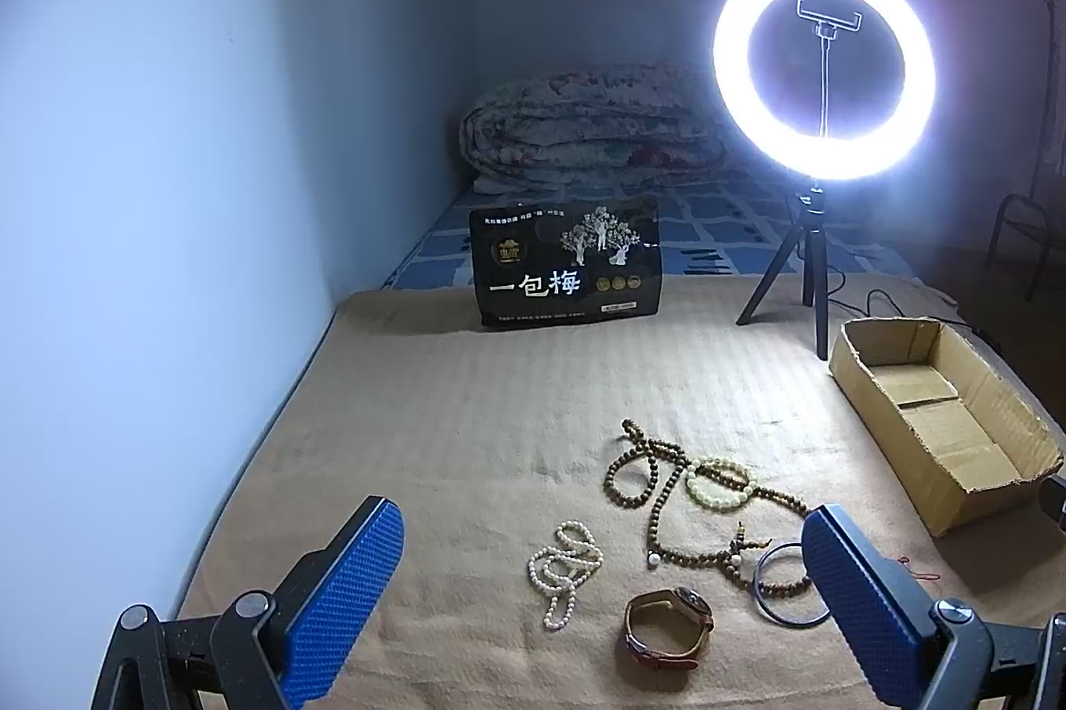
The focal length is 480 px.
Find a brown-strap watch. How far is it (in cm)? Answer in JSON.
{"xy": [680, 599], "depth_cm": 29.6}
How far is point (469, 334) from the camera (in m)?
0.61
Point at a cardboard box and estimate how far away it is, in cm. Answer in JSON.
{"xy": [968, 450], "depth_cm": 38.9}
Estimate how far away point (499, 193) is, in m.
1.22
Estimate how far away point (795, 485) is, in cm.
39.1
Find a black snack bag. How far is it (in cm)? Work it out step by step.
Location: (567, 262)
Opposite edges: (473, 269), (660, 255)
Apparent span = sqrt((660 - 473)^2 + (269 - 255)^2) = 188 px
True span: about 23.8 cm
Depth = focal length * true span / apparent span = 480 * 23.8 / 188 = 60.8 cm
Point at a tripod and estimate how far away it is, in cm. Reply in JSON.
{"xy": [806, 220], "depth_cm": 52.4}
